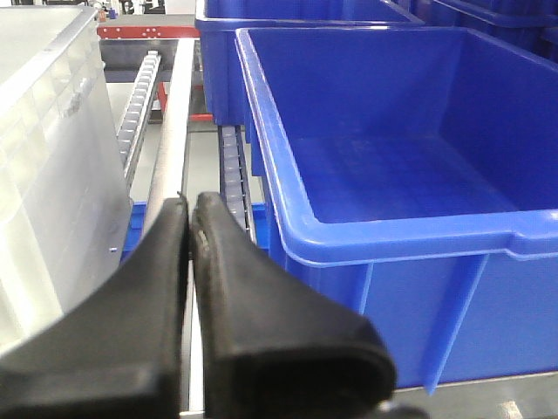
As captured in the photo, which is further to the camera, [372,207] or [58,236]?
[372,207]

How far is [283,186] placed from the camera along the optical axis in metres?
0.245

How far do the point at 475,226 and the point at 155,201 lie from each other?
0.356 metres

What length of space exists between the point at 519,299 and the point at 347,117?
0.414 meters

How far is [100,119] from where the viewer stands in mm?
391

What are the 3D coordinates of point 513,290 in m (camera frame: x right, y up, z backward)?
(0.140, -0.057, -0.259)

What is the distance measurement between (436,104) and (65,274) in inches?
21.76

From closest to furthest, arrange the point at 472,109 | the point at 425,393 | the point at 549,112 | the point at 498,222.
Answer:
the point at 498,222
the point at 425,393
the point at 549,112
the point at 472,109

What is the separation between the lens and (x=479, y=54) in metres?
0.573

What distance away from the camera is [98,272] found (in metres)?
0.396

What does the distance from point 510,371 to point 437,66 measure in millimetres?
438

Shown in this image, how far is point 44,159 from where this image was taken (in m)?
0.258

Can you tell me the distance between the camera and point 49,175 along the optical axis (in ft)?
0.870

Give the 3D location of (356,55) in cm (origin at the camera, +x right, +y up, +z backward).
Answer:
(10.6, 19.0, -59.0)

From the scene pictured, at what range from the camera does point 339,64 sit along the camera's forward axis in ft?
1.950

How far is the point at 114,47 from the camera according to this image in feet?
3.218

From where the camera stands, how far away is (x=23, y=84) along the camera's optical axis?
0.240 m

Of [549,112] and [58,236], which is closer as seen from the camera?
[58,236]

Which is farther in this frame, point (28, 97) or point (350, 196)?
point (350, 196)

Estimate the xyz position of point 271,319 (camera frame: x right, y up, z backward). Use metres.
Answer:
(-0.001, -0.018, -0.062)

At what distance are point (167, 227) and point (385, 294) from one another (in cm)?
17.5

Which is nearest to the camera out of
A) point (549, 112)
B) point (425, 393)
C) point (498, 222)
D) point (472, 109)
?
point (498, 222)

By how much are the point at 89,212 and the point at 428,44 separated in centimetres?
49.4
